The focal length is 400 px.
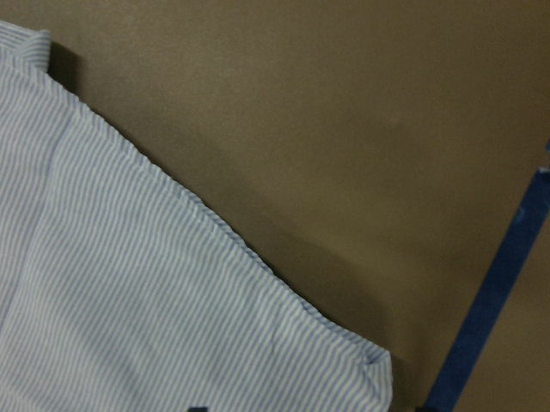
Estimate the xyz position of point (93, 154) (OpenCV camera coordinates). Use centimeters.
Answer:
(-7.7, -2.1, 16.7)

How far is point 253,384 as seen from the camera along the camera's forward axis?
152mm

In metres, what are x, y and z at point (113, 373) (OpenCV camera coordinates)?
(-0.067, 0.070, 0.164)

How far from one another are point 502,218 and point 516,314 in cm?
3.5

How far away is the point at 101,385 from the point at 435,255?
145 mm

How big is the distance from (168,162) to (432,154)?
11.1cm

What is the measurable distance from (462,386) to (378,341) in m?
0.034

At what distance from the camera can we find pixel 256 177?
0.552ft

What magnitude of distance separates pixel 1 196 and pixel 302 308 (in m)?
0.143

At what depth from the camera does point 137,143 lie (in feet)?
0.594

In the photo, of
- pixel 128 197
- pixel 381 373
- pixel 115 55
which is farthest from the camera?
pixel 115 55

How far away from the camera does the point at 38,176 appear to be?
6.84 inches

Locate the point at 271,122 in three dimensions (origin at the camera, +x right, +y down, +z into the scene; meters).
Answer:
(-0.002, -0.035, 0.168)

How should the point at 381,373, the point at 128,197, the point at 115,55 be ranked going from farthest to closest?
1. the point at 115,55
2. the point at 128,197
3. the point at 381,373

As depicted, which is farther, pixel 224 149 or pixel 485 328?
pixel 224 149

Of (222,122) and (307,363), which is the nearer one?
(307,363)

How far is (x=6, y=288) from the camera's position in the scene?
18.1 centimetres

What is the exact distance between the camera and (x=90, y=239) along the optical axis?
0.562 ft

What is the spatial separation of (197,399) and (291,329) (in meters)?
0.048

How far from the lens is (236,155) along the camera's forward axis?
0.560 feet

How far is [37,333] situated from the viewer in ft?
0.574

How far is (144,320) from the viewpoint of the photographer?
165 millimetres

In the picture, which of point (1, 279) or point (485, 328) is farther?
point (1, 279)
